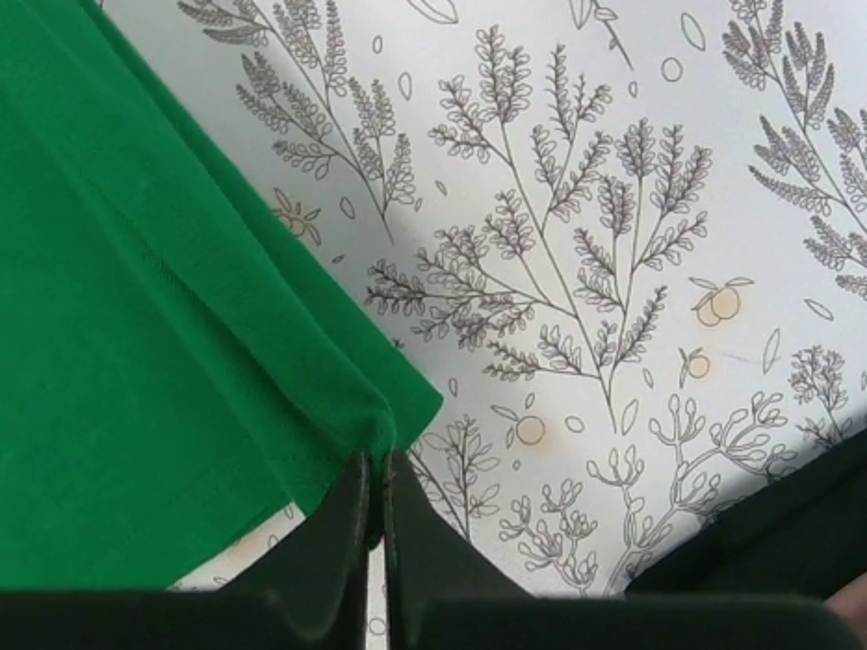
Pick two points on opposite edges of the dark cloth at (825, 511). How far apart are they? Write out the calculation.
Real size ≈ 3.5 cm
Endpoints: (800, 470), (863, 573)
Apparent size = √((863 - 800)² + (573 - 470)²) = 121 px
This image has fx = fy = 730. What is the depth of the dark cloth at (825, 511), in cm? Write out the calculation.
Distance from the camera = focal length × real size / apparent size = 730 × 3.5 / 121 = 21.1 cm
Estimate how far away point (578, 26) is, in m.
0.200
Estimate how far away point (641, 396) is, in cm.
22.4
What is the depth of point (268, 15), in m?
0.196
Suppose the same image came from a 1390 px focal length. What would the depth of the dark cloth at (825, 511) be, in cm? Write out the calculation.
Distance from the camera = focal length × real size / apparent size = 1390 × 3.5 / 121 = 40.2 cm
